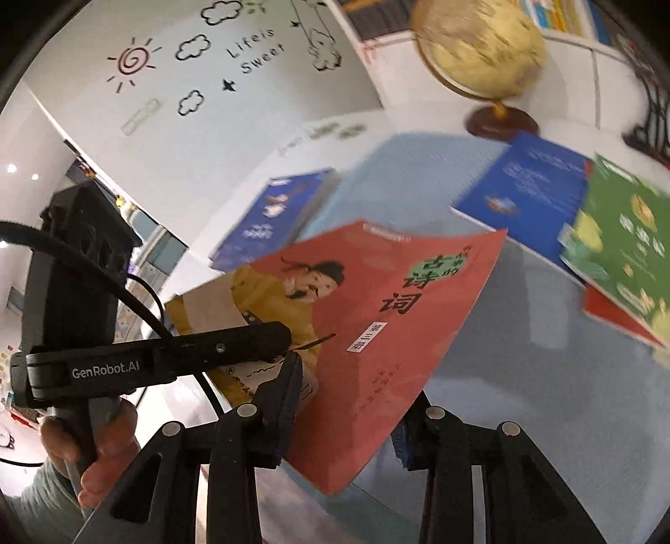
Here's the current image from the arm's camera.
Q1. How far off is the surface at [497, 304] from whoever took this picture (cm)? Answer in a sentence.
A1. It's 18.8 cm away.

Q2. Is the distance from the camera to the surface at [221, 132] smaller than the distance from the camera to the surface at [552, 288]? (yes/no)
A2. No.

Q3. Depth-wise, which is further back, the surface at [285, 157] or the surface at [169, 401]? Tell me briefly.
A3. The surface at [285, 157], by depth.

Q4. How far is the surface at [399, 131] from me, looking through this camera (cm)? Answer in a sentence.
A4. Its depth is about 40.8 cm.

